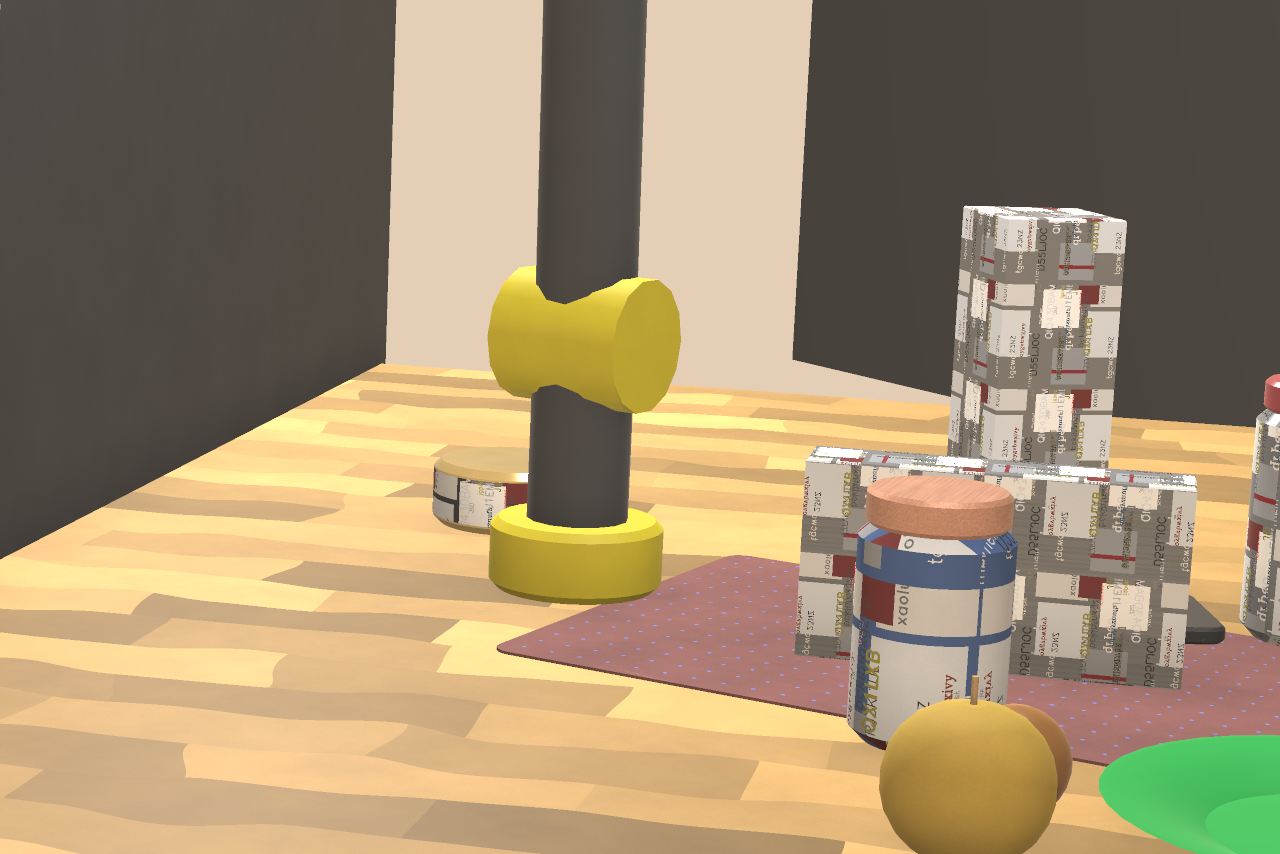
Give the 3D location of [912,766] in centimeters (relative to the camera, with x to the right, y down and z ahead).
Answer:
(9.4, 11.8, 92.7)

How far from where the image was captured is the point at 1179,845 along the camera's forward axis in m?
0.93

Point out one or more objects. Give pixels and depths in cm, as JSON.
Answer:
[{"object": "box", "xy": [1036, 335], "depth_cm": 145.3}]

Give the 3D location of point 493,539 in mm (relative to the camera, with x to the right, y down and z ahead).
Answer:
(-72, 55, 1318)

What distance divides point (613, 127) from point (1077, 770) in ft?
1.29

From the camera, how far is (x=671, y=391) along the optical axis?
1.96m

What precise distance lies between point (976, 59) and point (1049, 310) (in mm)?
4978

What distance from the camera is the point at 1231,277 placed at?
5.72 m

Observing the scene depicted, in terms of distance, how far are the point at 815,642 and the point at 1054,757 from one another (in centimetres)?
24.5

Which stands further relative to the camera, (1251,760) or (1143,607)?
(1143,607)

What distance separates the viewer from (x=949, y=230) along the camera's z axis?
644.6 cm

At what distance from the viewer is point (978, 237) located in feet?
4.85

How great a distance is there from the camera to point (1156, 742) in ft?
3.64

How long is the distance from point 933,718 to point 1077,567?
27.4cm

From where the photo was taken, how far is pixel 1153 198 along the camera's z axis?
5.89m

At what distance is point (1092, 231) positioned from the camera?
1450 mm

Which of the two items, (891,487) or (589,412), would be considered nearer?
(891,487)

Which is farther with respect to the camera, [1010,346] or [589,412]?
[1010,346]
